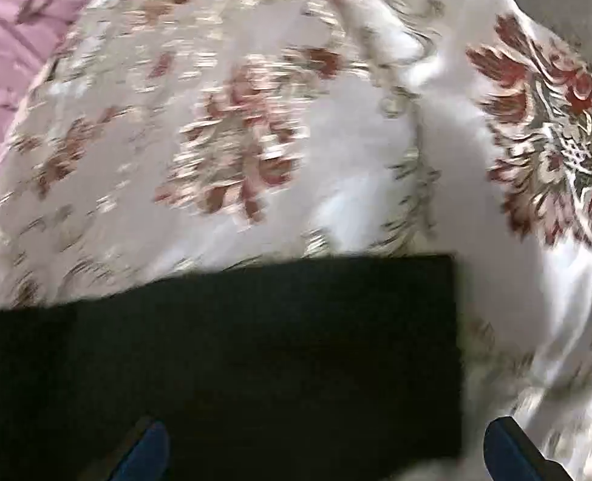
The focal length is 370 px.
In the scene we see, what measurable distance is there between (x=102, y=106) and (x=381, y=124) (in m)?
0.304

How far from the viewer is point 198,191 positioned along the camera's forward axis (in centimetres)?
25.0

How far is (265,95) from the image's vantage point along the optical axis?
0.259 meters

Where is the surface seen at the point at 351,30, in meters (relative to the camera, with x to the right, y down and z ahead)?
(0.040, -0.169, 0.260)

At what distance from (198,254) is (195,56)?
0.198 meters

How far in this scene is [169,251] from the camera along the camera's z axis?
242 mm

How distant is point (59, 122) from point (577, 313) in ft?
1.859

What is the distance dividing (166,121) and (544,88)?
282mm

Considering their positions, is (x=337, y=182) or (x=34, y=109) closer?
(x=337, y=182)

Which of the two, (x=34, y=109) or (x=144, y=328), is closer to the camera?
(x=144, y=328)

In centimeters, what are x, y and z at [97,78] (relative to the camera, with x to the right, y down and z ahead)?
(-24.7, -21.5, 39.0)

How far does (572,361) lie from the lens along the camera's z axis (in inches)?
5.37

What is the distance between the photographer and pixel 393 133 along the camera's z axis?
21.8cm

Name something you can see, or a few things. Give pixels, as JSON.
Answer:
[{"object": "sleeve", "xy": [223, 378]}]

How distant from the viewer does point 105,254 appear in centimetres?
26.7

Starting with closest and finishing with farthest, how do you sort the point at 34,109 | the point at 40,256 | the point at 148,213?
the point at 148,213, the point at 40,256, the point at 34,109

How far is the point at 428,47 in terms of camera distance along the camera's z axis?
9.31 inches

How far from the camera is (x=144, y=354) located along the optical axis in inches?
8.34
